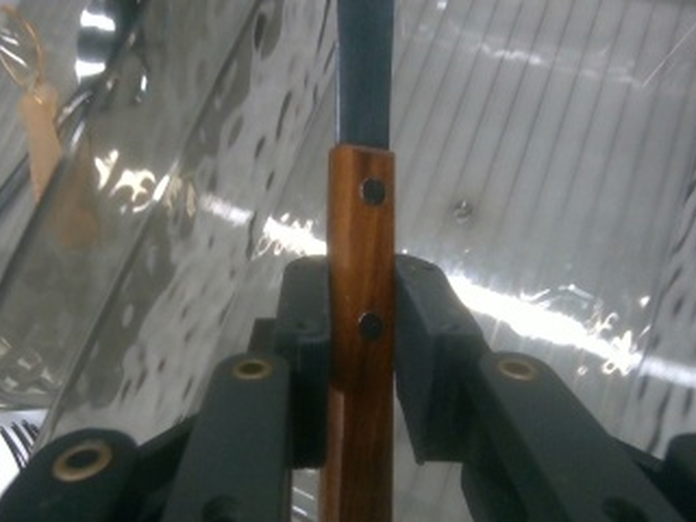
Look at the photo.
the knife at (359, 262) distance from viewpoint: 0.080 meters
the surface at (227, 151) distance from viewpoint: 0.148 meters
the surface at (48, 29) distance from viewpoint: 0.242 meters
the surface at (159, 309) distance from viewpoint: 0.142 meters
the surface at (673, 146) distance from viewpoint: 0.190 meters
